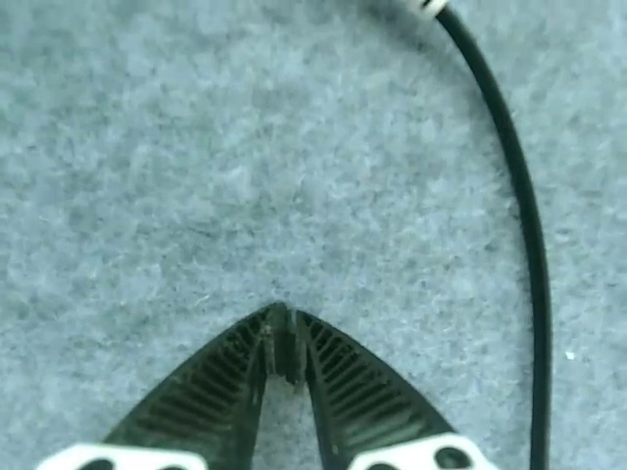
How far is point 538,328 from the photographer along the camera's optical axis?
0.395ft

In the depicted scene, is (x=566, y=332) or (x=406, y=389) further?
(x=566, y=332)

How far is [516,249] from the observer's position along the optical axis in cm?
11.7

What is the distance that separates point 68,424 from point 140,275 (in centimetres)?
4.6

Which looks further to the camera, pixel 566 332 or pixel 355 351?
pixel 566 332

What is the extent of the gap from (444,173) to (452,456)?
0.07m

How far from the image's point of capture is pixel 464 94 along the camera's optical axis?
11.0 cm

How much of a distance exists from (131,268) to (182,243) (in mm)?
14

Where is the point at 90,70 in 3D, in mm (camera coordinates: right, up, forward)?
(-55, 39, 105)

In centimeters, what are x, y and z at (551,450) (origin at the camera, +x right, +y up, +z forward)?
(6.4, -6.1, 12.6)

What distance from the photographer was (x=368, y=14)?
4.16 inches

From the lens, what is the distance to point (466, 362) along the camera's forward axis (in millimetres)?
121

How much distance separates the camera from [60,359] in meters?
0.12

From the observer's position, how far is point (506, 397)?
0.12m

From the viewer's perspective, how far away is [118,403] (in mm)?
118

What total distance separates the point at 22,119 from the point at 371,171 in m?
0.09

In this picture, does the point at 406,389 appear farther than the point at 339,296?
No

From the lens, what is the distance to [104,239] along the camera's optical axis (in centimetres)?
11.1

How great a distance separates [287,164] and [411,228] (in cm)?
3.6

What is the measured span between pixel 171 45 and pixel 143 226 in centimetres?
4.4

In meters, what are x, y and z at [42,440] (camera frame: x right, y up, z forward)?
(-0.076, -0.055, 0.118)
